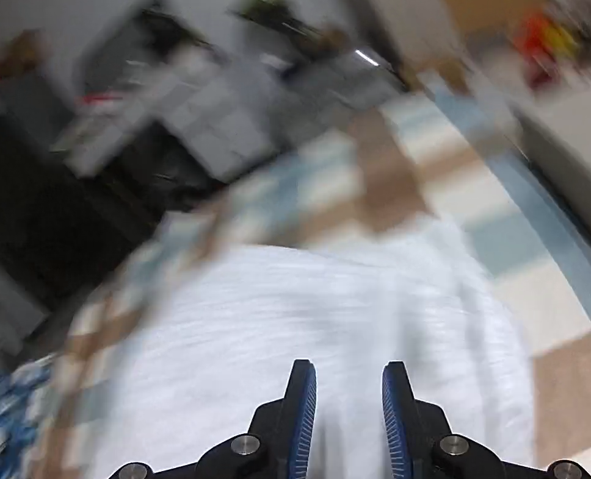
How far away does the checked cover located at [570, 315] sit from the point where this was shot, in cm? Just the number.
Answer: 17
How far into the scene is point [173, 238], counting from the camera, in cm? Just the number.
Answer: 62
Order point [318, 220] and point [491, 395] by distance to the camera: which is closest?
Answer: point [491, 395]
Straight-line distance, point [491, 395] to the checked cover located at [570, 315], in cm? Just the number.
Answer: 8
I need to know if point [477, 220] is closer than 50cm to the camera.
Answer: Yes.
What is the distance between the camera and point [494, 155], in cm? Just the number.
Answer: 30
